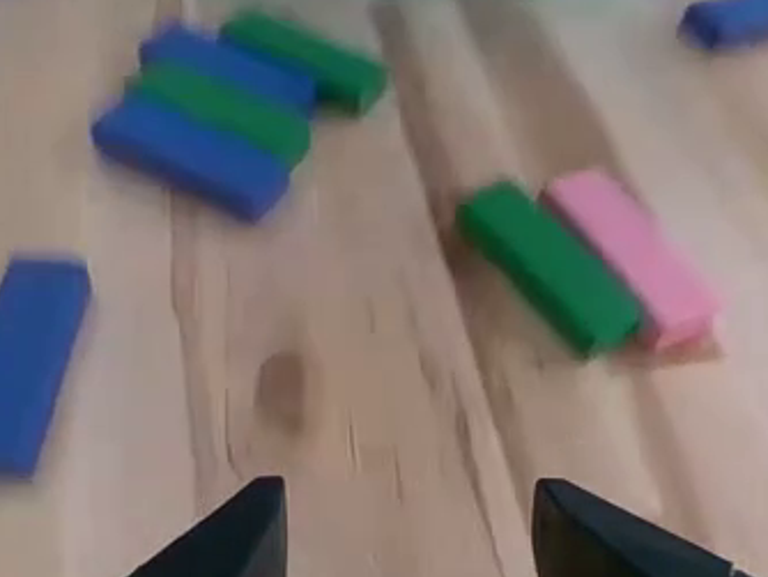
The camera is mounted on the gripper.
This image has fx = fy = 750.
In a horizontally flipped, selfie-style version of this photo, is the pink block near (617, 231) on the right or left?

left

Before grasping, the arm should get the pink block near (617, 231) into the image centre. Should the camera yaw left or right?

right

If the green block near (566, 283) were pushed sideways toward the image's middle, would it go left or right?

left

